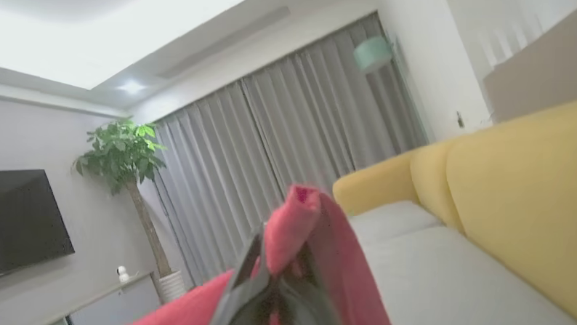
distance camera the surface at (288, 35)
A rough figure will do. Spell it out.

Three hundred ninety-three centimetres

The surface at (341, 123) and the surface at (288, 35): distance? A rough figure will do. Spell it out.

One hundred eight centimetres

distance camera the surface at (27, 227)
A rough figure will do. Spell it out.

Two hundred forty-two centimetres

is the surface at (405, 230) more distant from the lens than the surface at (235, 233)
Yes or no?

No

what depth is the surface at (324, 143) at
A rough figure will do. Spell it out.

Three hundred ninety centimetres

Depth reading at the surface at (106, 177)? A rough figure will do. Spell it out.

Three hundred forty-two centimetres

How far is the surface at (324, 143) to the surface at (235, 233)? A rough figure will do. Spell it out.

One hundred forty-five centimetres

